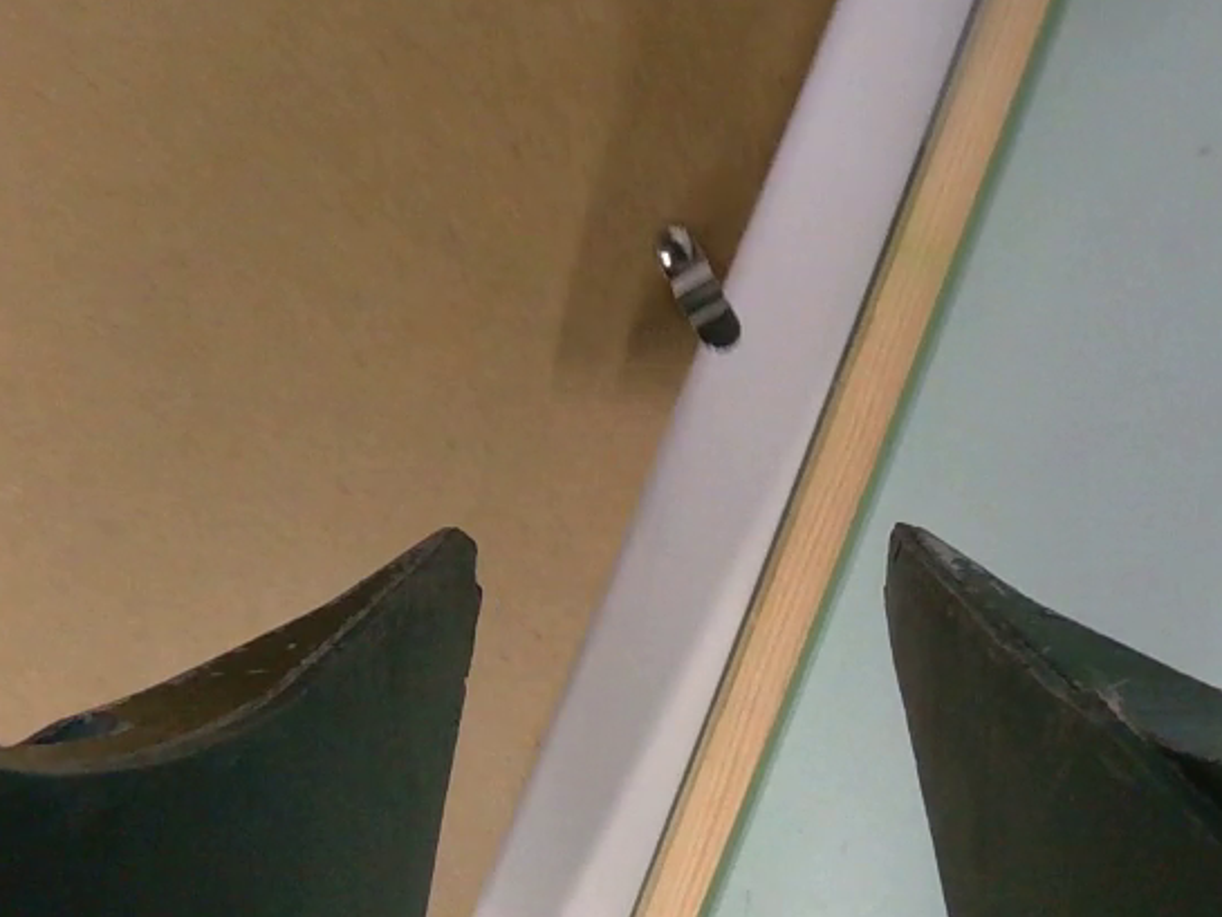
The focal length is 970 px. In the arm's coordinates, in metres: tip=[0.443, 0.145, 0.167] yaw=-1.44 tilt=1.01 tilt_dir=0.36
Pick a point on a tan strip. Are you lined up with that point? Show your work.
Tan strip: at (902, 332)
Where the gripper would land if it went straight down: (846, 534)
Error right in the picture ≈ 0.017 m
Error up in the picture ≈ 0.057 m
Picture right, in the arm's axes = (cos(yaw), sin(yaw)) = (cos(-1.44), sin(-1.44)) = (0.130, -0.991)
Picture up, in the arm's axes = (-sin(yaw), cos(yaw)) = (0.991, 0.130)
Move = error right × picture right + error up × picture up = 0.017 × (0.130, -0.991) + 0.057 × (0.991, 0.130) = (0.059, -0.009) m
New position = tip + move = (0.443, 0.145) + (0.059, -0.009) = (0.502, 0.136) m
Distance to move = √(0.059² + (-0.009)²) = 0.060 m
Lined up (within 0.02 m)? 0.060 ≥ 0.02, so no
